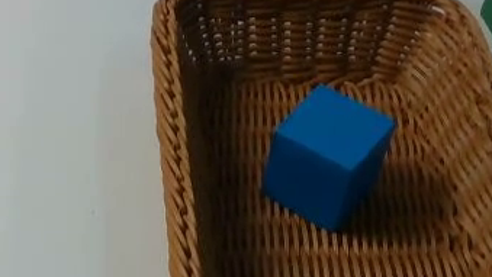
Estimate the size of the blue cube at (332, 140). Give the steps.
Physical size ≈ 6.9 cm
Opposite edges: (298, 212), (353, 100)
Size in pixels = sqrt((353 - 298)^2 + (212 - 100)^2) = 125 px
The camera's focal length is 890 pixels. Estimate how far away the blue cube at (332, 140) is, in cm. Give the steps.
Depth = focal length * physical size / size in pixels = 890 * 6.9 / 125 = 49.1 cm
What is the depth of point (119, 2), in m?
0.657
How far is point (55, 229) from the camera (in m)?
0.516
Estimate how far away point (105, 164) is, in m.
0.551
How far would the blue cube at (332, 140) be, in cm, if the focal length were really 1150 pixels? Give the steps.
Depth = focal length * physical size / size in pixels = 1150 * 6.9 / 125 = 63.5 cm
